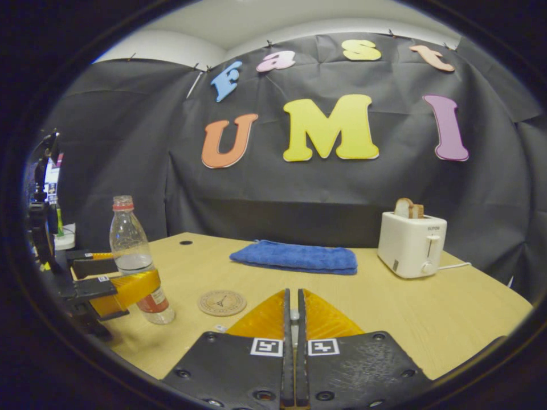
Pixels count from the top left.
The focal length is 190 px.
measured distance the spot at (378, 149) to the spot at (424, 200) (cm): 27.4
the spot at (424, 200) depth (cm): 52.3
camera range to the spot at (160, 266) (cm): 46.0
